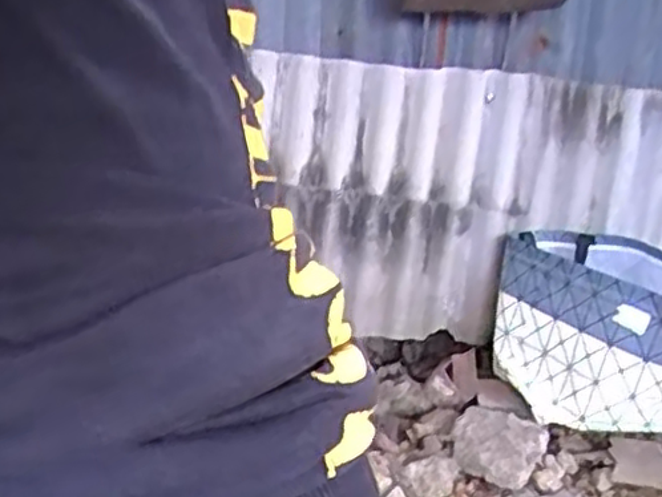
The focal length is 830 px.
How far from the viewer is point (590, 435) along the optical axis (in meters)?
1.326

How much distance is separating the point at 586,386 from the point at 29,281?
3.925 ft

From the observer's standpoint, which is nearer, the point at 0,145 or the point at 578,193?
the point at 0,145

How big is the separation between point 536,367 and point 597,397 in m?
0.119

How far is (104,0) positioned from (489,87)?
1.242m

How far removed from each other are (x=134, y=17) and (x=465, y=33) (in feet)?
3.942

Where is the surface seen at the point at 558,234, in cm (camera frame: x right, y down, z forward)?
(38.5, -2.4, 141.9)

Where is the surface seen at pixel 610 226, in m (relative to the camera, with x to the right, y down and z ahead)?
(0.475, -0.038, 1.429)

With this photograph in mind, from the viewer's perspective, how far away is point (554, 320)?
1.288 m

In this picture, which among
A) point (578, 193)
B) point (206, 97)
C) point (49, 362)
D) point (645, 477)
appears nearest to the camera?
point (49, 362)

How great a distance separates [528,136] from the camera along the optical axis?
1.387 meters

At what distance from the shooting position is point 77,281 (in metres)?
0.145

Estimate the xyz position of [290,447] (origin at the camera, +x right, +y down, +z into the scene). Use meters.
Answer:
(-0.008, 0.039, 0.161)

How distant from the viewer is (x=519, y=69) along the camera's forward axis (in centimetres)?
130.9

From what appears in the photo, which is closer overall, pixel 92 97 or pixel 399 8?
pixel 92 97

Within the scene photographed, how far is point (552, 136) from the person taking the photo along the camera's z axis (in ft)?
4.521

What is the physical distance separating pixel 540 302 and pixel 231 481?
3.973ft

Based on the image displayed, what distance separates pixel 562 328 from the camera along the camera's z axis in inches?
50.38

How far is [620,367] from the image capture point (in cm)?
119.7

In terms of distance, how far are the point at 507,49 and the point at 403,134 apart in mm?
219

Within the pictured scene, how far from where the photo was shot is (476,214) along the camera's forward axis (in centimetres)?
145.6

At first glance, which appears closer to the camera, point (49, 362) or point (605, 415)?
point (49, 362)

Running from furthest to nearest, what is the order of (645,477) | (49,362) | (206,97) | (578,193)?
1. (578,193)
2. (645,477)
3. (206,97)
4. (49,362)
